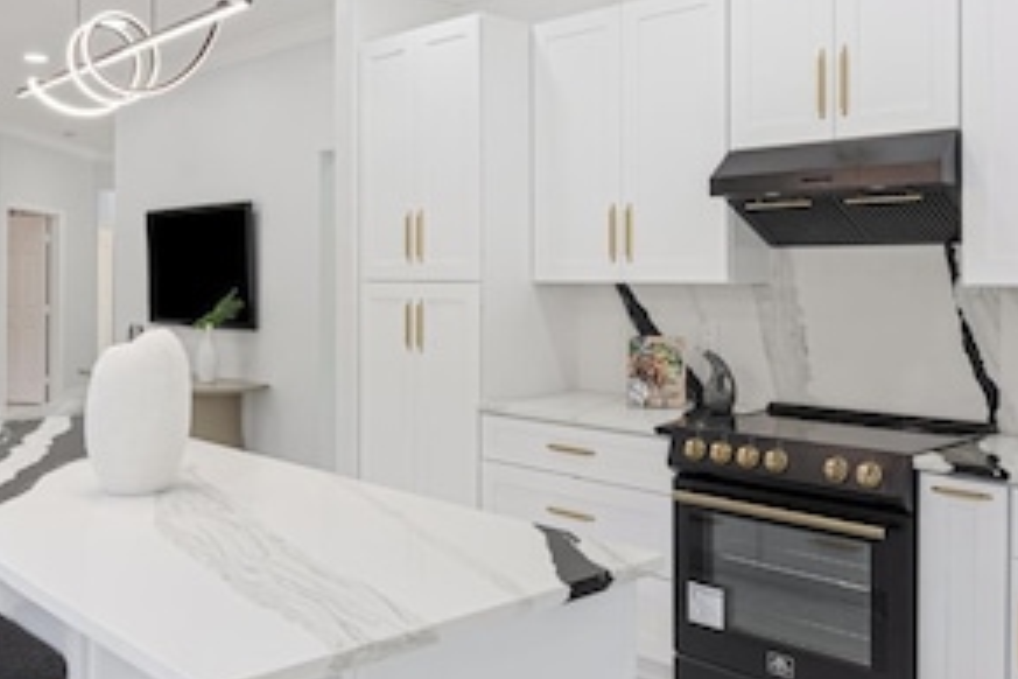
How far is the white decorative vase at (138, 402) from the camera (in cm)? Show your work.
Edges: (145, 329), (145, 496)
True size: about 36.2 cm
Size in pixels = 496 - 329 = 167 px
Focal length: about 1090 px
Depth = focal length * true size / size in pixels = 1090 * 36.2 / 167 = 236.3 cm
